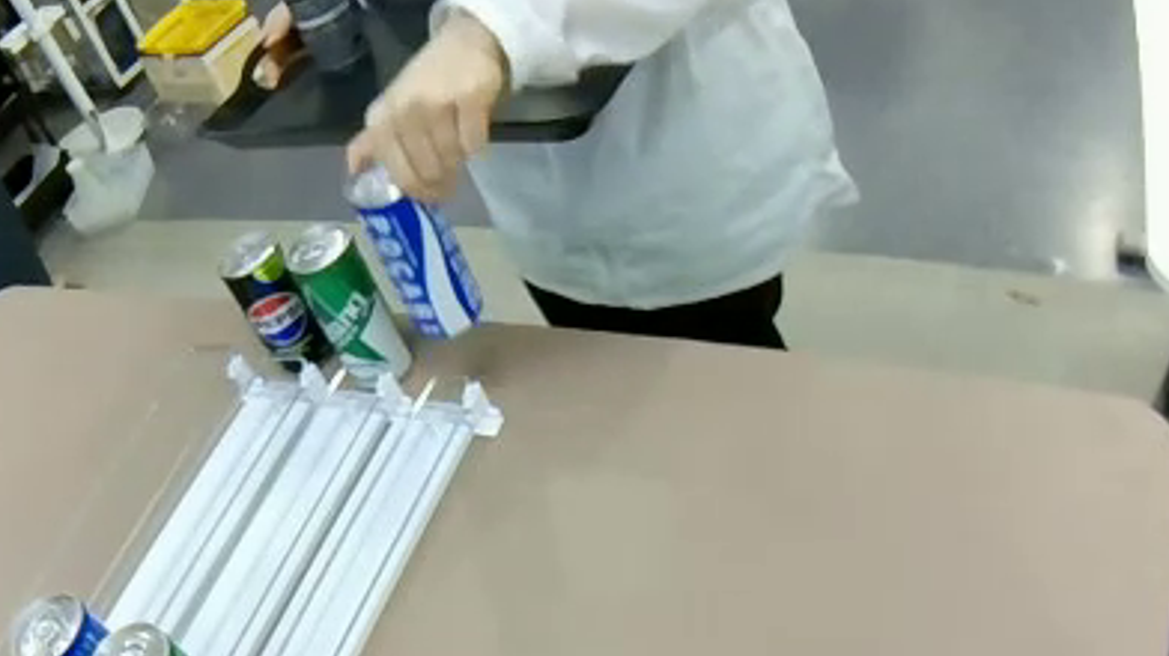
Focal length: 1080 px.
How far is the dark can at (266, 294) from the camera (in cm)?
84.5
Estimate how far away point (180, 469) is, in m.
0.838
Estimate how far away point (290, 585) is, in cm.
73.1
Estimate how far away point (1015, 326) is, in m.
1.851
